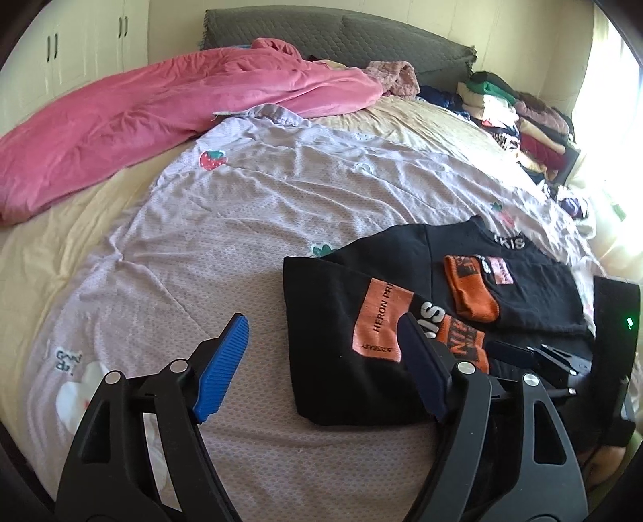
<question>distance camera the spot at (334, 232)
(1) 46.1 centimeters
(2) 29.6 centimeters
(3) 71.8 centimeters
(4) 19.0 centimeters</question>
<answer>2</answer>
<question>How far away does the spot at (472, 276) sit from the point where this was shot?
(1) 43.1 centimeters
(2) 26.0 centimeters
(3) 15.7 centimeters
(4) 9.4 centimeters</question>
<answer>2</answer>
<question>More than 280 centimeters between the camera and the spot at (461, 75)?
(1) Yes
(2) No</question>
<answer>2</answer>
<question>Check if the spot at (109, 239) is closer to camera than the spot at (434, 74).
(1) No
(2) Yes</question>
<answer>2</answer>
